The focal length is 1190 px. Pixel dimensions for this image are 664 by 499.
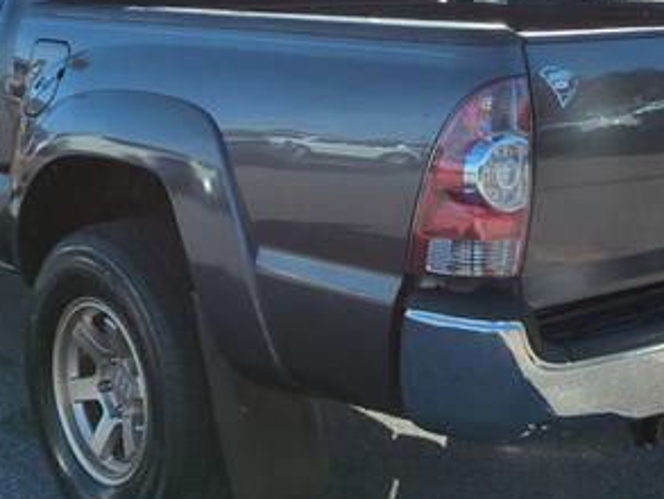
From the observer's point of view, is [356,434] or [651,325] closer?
[651,325]

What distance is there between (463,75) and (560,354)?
0.61m

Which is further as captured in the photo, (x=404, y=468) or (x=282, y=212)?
(x=404, y=468)

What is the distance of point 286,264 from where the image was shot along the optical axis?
2701 mm

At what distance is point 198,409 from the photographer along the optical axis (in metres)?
3.01

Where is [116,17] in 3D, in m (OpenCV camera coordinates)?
(-0.58, -0.63, 3.16)

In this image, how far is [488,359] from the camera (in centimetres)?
239

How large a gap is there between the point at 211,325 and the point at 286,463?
44cm

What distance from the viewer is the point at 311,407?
3.13m

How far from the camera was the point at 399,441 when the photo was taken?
3958 millimetres

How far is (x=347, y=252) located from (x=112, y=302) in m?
0.86

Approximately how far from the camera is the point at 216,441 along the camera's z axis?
10.1 ft

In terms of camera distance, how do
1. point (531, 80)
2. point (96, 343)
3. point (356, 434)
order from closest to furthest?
point (531, 80) → point (96, 343) → point (356, 434)

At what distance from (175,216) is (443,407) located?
35.4 inches

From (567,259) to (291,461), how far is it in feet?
3.15

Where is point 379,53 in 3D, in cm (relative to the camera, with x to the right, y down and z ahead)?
(10, -42, 250)

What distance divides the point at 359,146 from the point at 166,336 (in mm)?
805

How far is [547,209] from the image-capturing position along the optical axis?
247 centimetres

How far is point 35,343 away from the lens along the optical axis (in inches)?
137

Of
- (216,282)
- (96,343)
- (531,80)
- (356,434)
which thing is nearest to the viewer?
(531,80)

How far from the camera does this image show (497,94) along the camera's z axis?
2.35 m

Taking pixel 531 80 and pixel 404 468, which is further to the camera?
pixel 404 468

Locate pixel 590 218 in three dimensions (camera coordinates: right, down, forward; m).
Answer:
(0.55, -0.07, 2.57)
